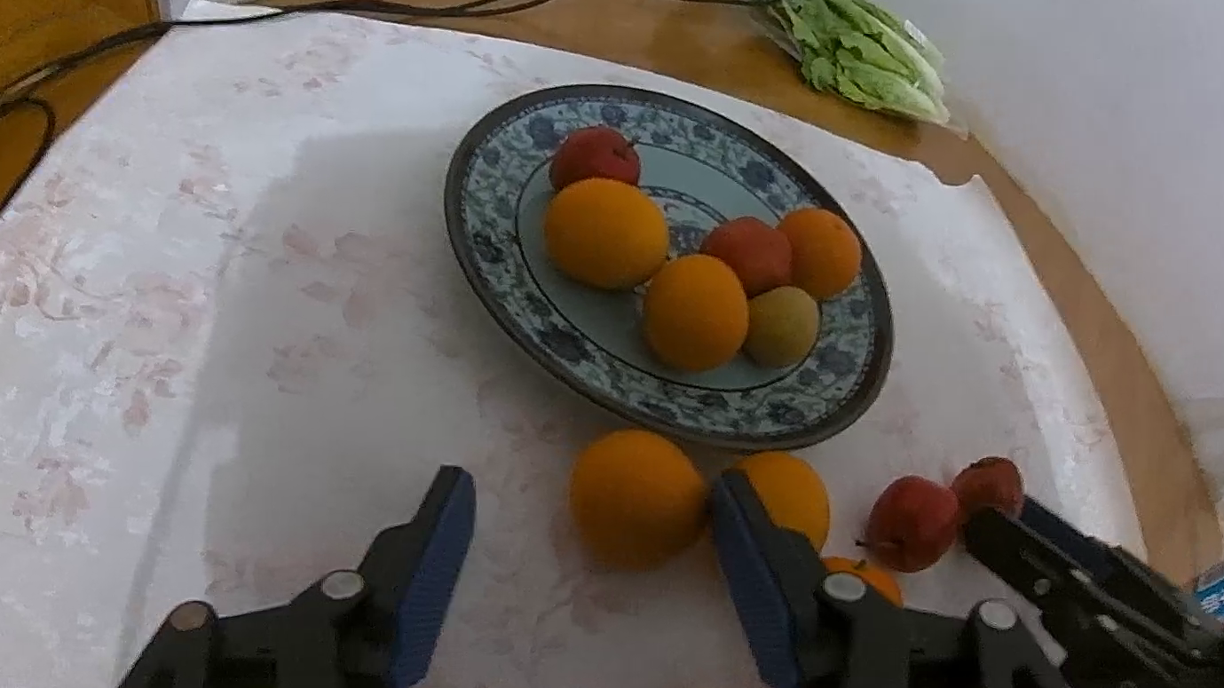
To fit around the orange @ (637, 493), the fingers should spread 0.030 metres.
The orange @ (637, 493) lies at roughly 0.117 metres from the camera.
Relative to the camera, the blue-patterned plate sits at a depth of 0.235 metres.
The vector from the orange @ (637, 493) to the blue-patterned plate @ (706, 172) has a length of 0.166 metres.
